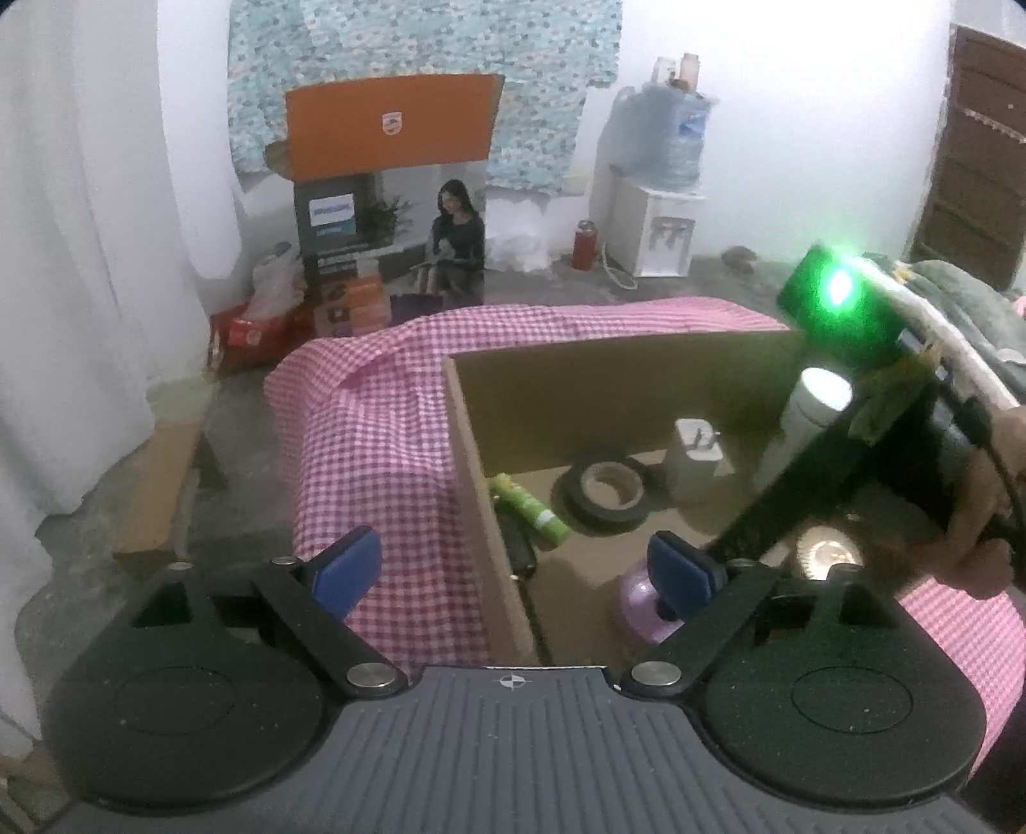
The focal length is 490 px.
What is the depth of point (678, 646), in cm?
6.9
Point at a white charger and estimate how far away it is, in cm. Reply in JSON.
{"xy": [696, 459], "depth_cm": 32.1}
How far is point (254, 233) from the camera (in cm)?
145.4
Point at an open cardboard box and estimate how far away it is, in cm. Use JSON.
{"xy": [479, 488], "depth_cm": 20.8}
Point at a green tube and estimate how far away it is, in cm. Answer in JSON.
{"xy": [529, 510], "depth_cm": 32.5}
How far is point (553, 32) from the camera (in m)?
1.25
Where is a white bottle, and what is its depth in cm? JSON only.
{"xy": [811, 416], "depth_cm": 29.1}
